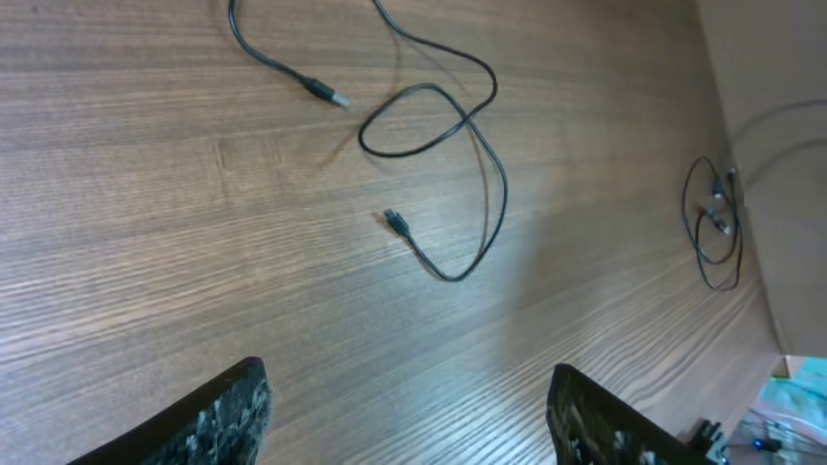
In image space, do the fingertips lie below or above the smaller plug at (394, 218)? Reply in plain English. In the image, the fingertips are below the smaller plug at (394, 218).
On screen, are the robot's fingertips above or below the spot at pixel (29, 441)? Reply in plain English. The robot's fingertips appear above the spot at pixel (29, 441) in the image.
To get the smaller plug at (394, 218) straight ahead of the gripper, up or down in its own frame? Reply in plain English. To aim directly at the smaller plug at (394, 218), the end effector must shift, in its own frame, down.
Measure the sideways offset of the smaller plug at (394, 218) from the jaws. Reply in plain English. Taken left-right from the claw, the smaller plug at (394, 218) is located 1.5 cm to the left.
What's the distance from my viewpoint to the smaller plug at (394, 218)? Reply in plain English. The distance between the lens and the smaller plug at (394, 218) is 32.2 cm.
